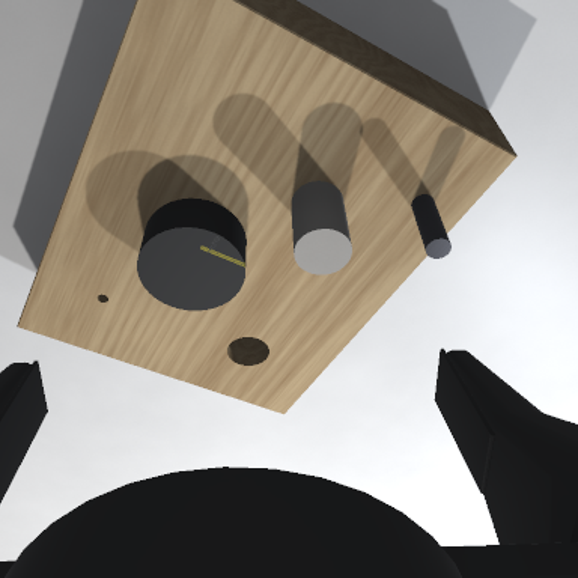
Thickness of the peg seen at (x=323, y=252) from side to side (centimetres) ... 1.9
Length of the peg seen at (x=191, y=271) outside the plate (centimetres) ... 1.8
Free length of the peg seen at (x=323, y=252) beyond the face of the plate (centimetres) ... 2.9
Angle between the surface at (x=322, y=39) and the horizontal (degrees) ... 89
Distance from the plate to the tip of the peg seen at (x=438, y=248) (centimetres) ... 2.6
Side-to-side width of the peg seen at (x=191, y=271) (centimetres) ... 3.9
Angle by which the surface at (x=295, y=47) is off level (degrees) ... 0
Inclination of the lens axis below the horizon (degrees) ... 48
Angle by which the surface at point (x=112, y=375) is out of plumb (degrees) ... 90
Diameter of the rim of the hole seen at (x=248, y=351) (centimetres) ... 1.9
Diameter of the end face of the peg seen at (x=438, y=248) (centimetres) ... 0.8
